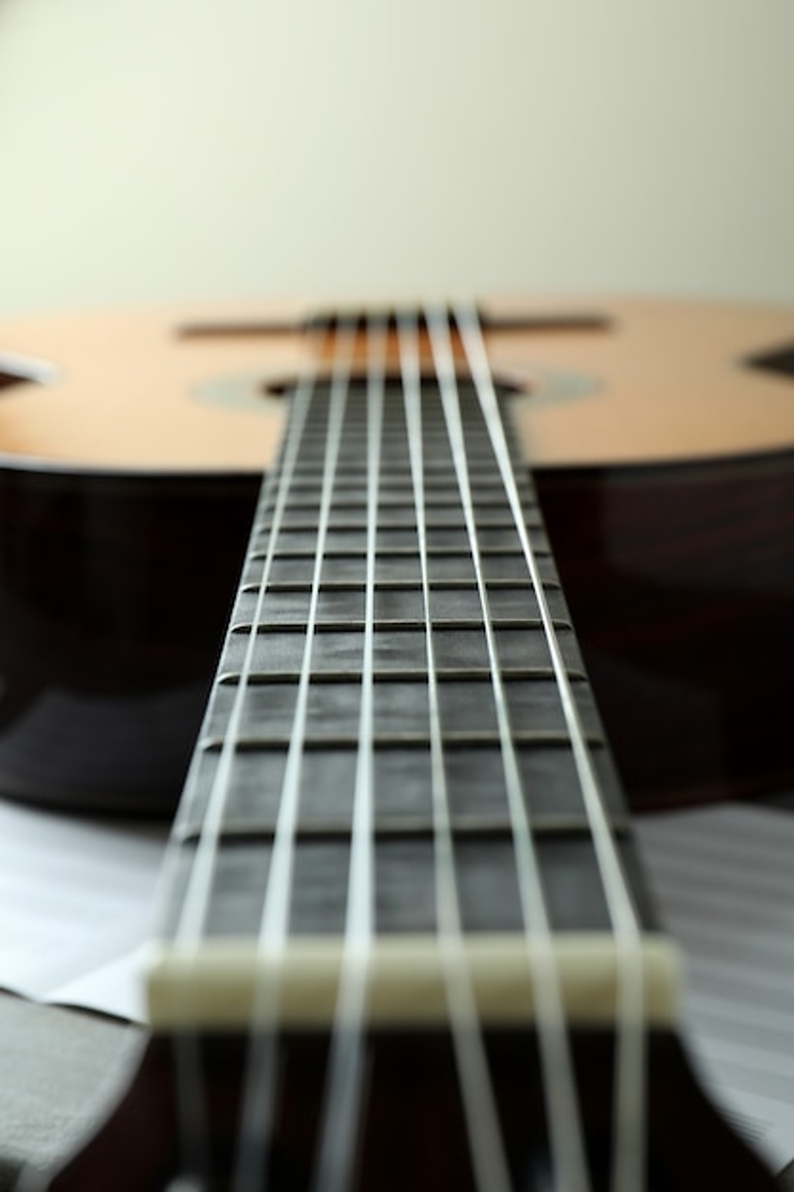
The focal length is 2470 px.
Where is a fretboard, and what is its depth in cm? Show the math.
Location: (397, 694)
Endpoints: (391, 939), (408, 374)
Span in pixels = sqrt((408 - 391)^2 + (939 - 374)^2) = 565 px
Real span ≈ 10.6 cm
Depth = focal length * real span / span in pixels = 2470 * 10.6 / 565 = 46.3 cm
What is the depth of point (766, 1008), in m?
0.615
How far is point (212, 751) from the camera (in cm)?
43.1
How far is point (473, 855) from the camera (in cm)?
38.9
